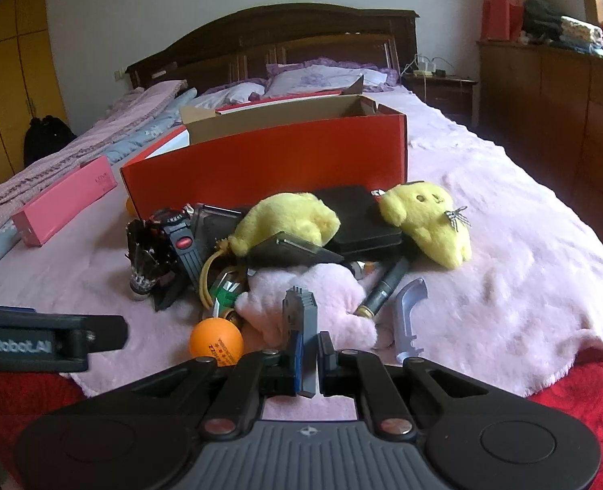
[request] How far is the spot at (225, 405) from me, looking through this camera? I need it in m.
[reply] 0.062 m
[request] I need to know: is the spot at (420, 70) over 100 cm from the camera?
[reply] yes
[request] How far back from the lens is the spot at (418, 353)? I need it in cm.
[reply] 18.9 cm
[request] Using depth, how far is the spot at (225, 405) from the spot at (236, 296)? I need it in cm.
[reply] 18.3 cm
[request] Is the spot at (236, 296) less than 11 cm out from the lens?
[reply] no
